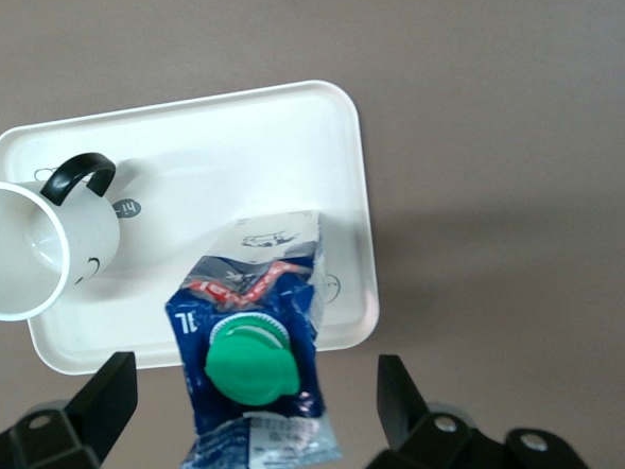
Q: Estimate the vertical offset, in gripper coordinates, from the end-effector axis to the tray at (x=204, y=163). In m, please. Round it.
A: up by 0.08 m
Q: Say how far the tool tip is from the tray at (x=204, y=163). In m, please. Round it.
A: ~0.21 m
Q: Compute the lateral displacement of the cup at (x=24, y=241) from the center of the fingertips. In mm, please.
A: left by 208 mm
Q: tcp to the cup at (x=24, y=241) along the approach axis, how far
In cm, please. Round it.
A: ~18 cm
